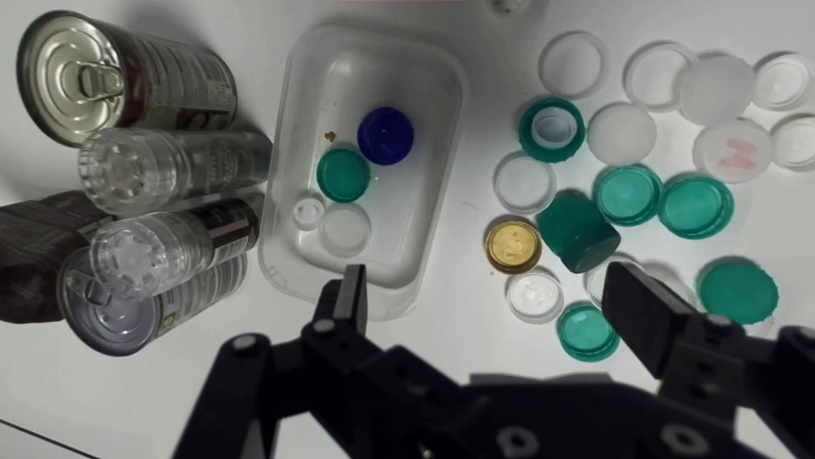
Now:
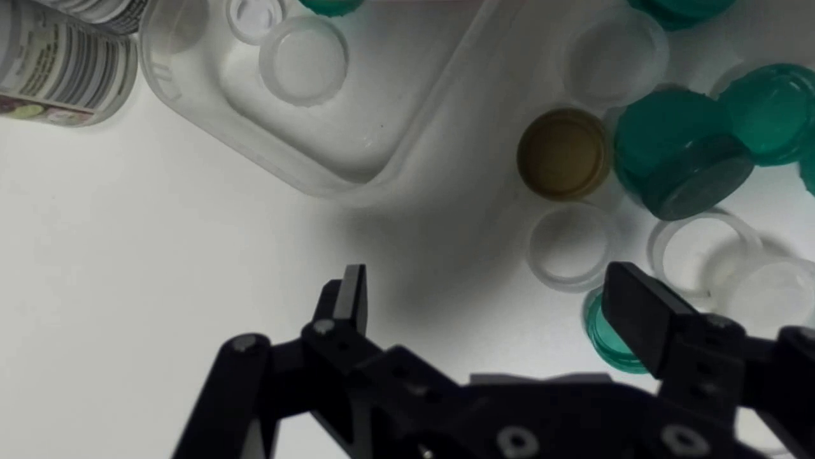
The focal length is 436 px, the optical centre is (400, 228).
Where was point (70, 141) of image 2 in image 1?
[219, 304]
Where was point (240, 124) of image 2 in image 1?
[318, 272]
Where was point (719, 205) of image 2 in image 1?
[618, 250]
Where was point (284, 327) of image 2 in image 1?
hidden
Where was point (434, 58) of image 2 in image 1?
[420, 207]
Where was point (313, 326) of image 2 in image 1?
on the gripper
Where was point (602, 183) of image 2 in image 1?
[543, 254]
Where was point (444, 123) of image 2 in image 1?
[438, 242]
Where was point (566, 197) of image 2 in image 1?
[523, 270]
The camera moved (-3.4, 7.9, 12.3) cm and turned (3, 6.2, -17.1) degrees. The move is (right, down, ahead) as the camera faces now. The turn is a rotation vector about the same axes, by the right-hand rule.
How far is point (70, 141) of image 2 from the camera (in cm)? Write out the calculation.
Match in image 1: (219, 304)
Lens distortion: small
Without the rotation = (219, 304) rotated by (-3, -6.2, 17.1) degrees = (141, 265)
Parallax in y = 265 − 141 = 124 px
Pixels from centre = 265 − 228 = 37 px
Depth = (focal length × move down − pixels from centre × move ahead) ÷ parallax = (436 × 7.9 − 37 × 12.3) ÷ 124 = (3444.4 − 455.1) ÷ 124 = 2989.3 ÷ 124 = 24.1 cm
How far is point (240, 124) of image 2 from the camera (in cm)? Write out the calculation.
Match in image 1: (318, 272)
Lens distortion: small
Without the rotation = (318, 272) rotated by (-3, -6.2, 17.1) degrees = (255, 262)
Parallax in y = 262 − 124 = 138 px
Pixels from centre = 262 − 228 = 34 px
Depth = (focal length × move down − pixels from centre × move ahead) ÷ parallax = (436 × 7.9 − 34 × 12.3) ÷ 138 = (3444.4 − 418.2) ÷ 138 = 3026.2 ÷ 138 = 21.9 cm
